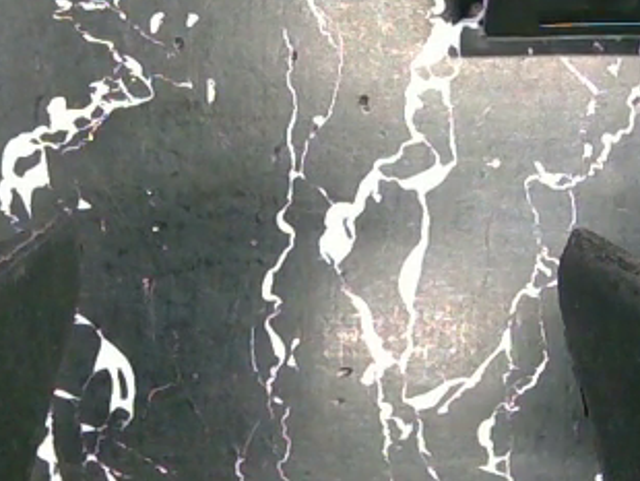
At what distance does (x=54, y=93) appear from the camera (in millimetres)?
264

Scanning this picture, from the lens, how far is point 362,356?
0.918 feet

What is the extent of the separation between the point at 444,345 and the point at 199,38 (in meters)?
0.132

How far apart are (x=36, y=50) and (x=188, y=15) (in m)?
0.052

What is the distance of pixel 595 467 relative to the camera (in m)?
0.288

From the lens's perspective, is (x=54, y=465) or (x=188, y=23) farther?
(x=54, y=465)

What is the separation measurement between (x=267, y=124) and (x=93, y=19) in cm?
6.7

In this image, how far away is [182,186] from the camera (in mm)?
270

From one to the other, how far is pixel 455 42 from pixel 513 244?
0.233 feet

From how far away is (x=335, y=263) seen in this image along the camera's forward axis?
0.902ft

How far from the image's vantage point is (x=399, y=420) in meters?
0.283

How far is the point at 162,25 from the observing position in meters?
0.262

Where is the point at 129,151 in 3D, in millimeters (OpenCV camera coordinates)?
(-63, -30, 268)

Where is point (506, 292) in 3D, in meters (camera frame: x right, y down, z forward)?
(0.063, 0.017, 0.278)

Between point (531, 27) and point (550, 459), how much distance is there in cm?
14.8

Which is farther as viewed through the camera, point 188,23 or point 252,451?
point 252,451

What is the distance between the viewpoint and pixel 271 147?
10.58 inches

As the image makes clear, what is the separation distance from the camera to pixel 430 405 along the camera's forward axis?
28.3 cm

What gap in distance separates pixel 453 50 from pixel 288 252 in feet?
0.287

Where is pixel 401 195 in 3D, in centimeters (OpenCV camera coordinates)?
(2.7, -1.6, 27.2)
